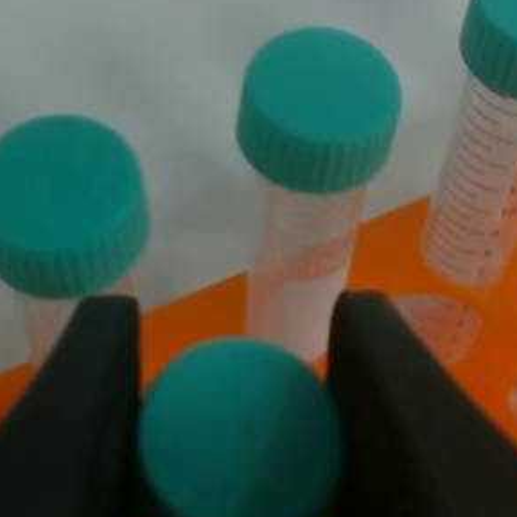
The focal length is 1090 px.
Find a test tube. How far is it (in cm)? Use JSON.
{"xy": [239, 437], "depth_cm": 10.4}
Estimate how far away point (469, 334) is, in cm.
20.4
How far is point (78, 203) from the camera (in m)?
0.125
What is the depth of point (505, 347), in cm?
19.6
